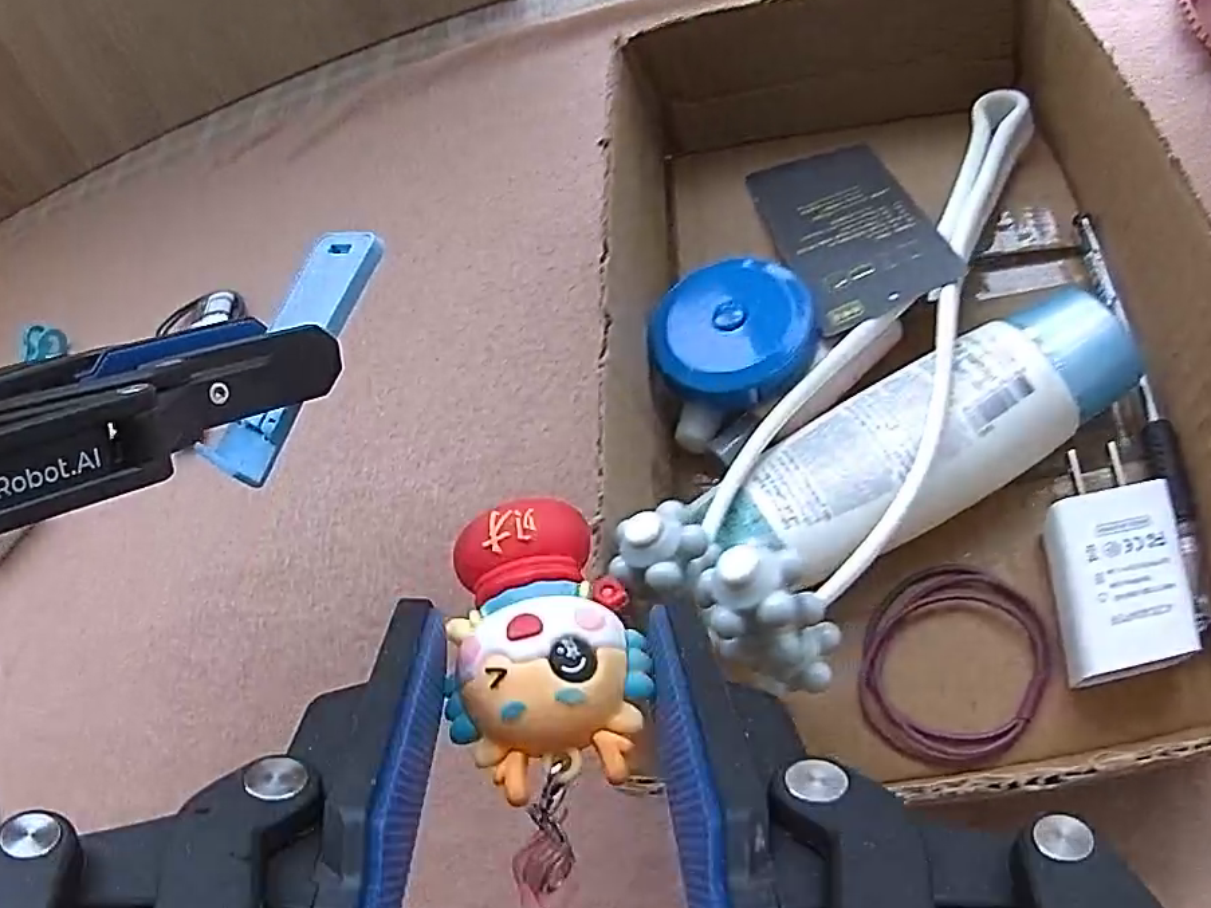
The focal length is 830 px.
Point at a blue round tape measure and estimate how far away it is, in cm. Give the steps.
Position in the image: (736, 322)
Edges: (658, 369), (809, 294)
Apparent size = √((809 − 658)² + (369 − 294)²) = 169 px
Physical size ≈ 5.1 cm
Depth = focal length × physical size / apparent size = 830 × 5.1 / 169 = 25.0 cm
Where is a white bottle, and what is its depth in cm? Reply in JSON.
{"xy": [1042, 370], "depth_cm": 19.5}
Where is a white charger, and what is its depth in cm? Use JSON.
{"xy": [1116, 558], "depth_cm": 16.7}
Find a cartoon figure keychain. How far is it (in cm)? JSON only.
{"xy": [550, 673], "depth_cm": 10.7}
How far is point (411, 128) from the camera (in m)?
0.417
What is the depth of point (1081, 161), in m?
0.236
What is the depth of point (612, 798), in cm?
21.7
